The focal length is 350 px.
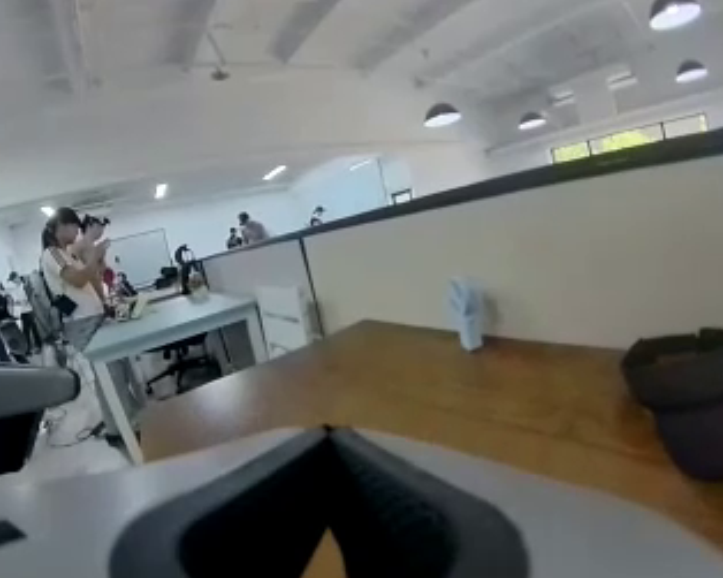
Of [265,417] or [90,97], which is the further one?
[90,97]

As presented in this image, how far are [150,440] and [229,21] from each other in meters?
4.239

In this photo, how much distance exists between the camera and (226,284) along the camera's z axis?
6.775ft

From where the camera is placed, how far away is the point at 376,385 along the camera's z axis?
56.1 centimetres

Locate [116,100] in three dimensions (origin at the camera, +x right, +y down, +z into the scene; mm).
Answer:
(-2890, -2189, 3166)

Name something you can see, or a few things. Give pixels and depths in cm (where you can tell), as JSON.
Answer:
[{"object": "fan", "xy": [463, 314], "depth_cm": 58.9}, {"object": "cap", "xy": [717, 397]}]

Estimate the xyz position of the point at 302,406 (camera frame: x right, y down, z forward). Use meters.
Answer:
(-0.091, 0.187, 0.537)

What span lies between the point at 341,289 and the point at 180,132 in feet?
12.800

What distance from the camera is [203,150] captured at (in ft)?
12.642

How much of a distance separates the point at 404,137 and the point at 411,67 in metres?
1.156

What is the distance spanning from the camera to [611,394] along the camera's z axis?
376 millimetres

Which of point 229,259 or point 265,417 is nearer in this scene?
point 265,417

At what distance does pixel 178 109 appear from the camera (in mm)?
3603

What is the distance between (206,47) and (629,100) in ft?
20.599

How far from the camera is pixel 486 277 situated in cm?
62.2

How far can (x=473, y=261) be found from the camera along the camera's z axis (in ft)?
2.081

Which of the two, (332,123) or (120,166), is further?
(332,123)

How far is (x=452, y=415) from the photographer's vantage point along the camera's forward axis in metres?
0.434
